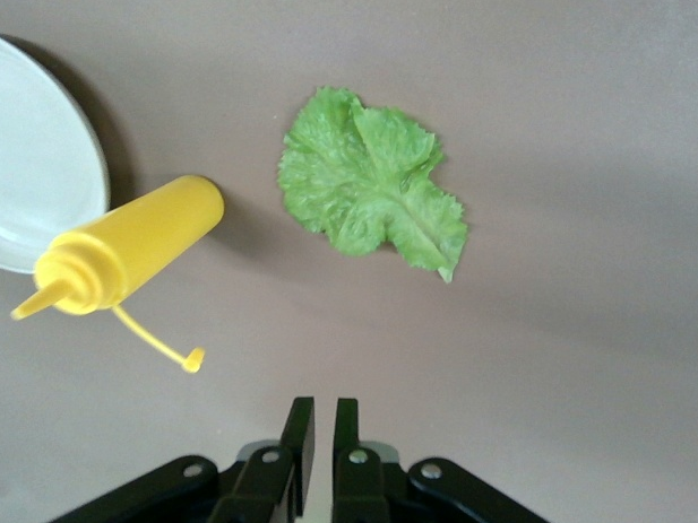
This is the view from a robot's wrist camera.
- Straight-line distance, the beige plate at (x=36, y=163) to the yellow squeeze bottle at (x=128, y=247), in inches? Leave out the unit.
= 7.4
- Not the pixel distance, the real one: how far is the green lettuce leaf at (x=370, y=180) from point (x=523, y=123), in inches? Leave out the unit.
= 4.3
- The yellow squeeze bottle at (x=128, y=247) or the green lettuce leaf at (x=370, y=180), farther from camera?
= green lettuce leaf
- If I'm looking through this camera, how far away is point (x=165, y=215), in inches? Leave out the unit.
= 11.2
- Work out how far the beige plate at (x=36, y=163) is from the camera's viewpoint. Report lengths in inches. Leave out the unit.
= 14.1
- Is point (x=23, y=249) farther from the camera than point (x=351, y=22)?
= Yes.
- At what distance from the camera does point (x=613, y=37) appear, in inches? Leave out the unit.
= 10.3
- which of point (x=146, y=478) and point (x=523, y=123) does the camera see from farther away
= point (x=523, y=123)
